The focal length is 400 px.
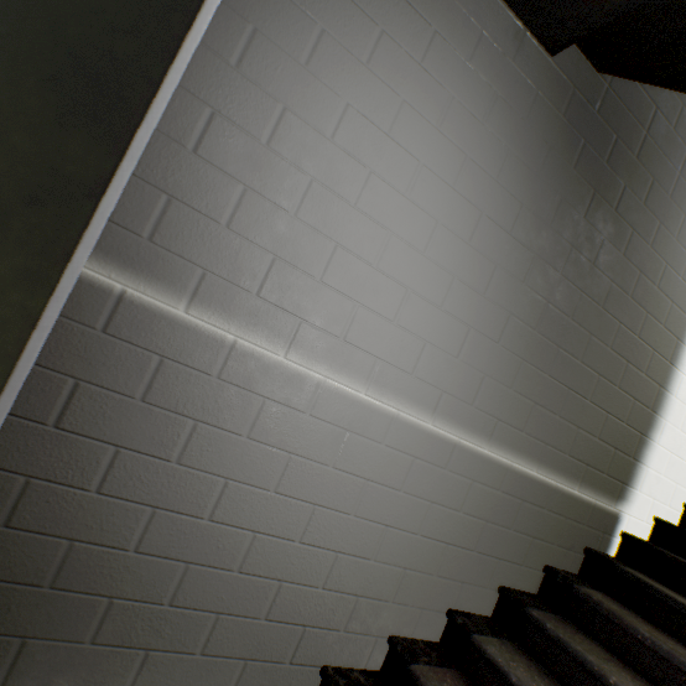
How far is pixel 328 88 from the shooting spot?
1.49 meters

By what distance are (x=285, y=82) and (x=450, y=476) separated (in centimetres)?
183

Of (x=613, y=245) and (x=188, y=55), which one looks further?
(x=613, y=245)

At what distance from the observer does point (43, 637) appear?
1.26 meters

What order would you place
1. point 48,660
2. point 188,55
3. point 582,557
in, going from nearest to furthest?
1. point 188,55
2. point 48,660
3. point 582,557

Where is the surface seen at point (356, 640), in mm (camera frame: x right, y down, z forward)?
(54, 1359, 1823)

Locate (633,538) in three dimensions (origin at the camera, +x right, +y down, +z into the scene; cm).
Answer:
(180, 122, 258)

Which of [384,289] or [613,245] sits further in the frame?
[613,245]

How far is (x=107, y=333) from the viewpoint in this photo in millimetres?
1248

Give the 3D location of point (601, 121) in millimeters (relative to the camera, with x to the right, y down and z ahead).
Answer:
(1353, -1165, 2159)

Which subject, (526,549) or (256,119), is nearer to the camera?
(256,119)

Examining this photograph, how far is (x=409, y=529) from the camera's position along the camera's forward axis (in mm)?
1889

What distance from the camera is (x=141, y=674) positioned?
141 cm

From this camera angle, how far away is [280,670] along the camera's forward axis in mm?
1666

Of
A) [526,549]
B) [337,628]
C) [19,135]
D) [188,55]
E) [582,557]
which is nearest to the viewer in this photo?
[19,135]

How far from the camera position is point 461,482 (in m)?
2.00

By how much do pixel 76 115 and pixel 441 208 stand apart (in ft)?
5.04

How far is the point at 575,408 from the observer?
91.4 inches

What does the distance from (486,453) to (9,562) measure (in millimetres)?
1972

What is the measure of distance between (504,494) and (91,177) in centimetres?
227

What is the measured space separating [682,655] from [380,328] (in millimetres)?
1942

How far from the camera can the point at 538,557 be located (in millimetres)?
2322

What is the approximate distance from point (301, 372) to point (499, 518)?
1406 mm
